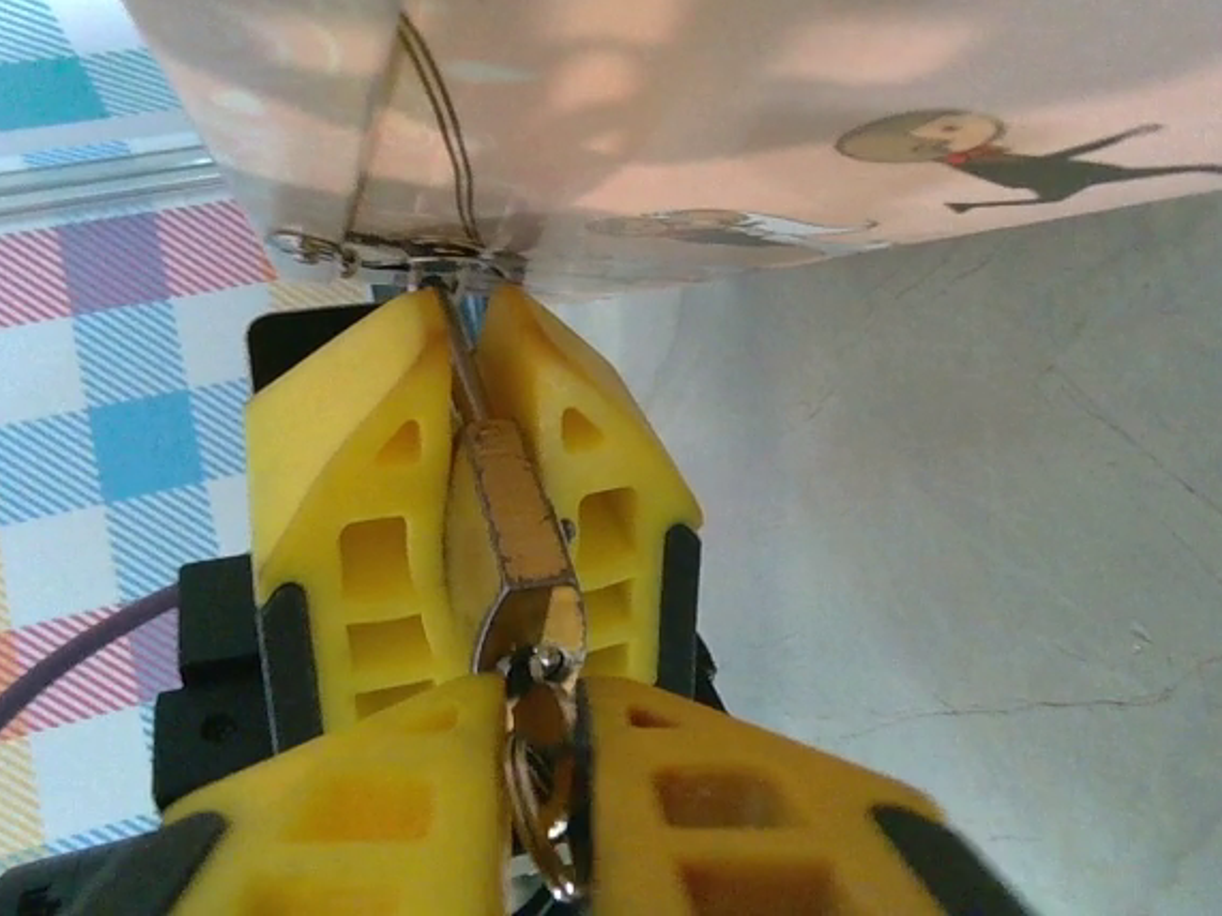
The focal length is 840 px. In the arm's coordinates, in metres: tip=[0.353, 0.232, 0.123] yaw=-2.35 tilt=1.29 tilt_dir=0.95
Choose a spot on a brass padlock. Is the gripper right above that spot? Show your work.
Brass padlock: pixel (516, 531)
Where the gripper would land: right of the picture
Error right in the picture ≈ -0.010 m
Error up in the picture ≈ 0.020 m
Picture right, in the arm's axes = (cos(yaw), sin(yaw)) = (cos(-2.35), sin(-2.35)) = (-0.703, -0.711)
Picture up, in the arm's axes = (-sin(yaw), cos(yaw)) = (0.711, -0.703)
Move = error right × picture right + error up × picture up = -0.010 × (-0.703, -0.711) + 0.020 × (0.711, -0.703) = (0.021, -0.007) m
Goal = tip + move = (0.353, 0.232) + (0.021, -0.007) = (0.374, 0.225) m
Distance to move = √(0.021² + (-0.007)²) = 0.022 m
Lined up (within 0.02 m)? 0.022 ≥ 0.02, so no
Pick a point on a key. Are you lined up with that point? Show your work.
Key: pixel (546, 831)
Where the gripper would land: right of the picture
Error right in the picture ≈ 0.013 m (measured in the arm's xy plane; from this camera angle, the point appears left of the landing spot)
Error up in the picture ≈ 0.001 m
Picture right, in the arm's axes = (cos(yaw), sin(yaw)) = (cos(-2.35), sin(-2.35)) = (-0.703, -0.711)
Picture up, in the arm's axes = (-sin(yaw), cos(yaw)) = (0.711, -0.703)
Move = error right × picture right + error up × picture up = 0.013 × (-0.703, -0.711) + 0.001 × (0.711, -0.703) = (-0.008, -0.010) m
Goal = tip + move = (0.353, 0.232) + (-0.008, -0.010) = (0.345, 0.222) m
Distance to move = √((-0.008)² + (-0.010)²) = 0.013 m
Lined up (within 0.02 m)? 0.013 < 0.02, so yes
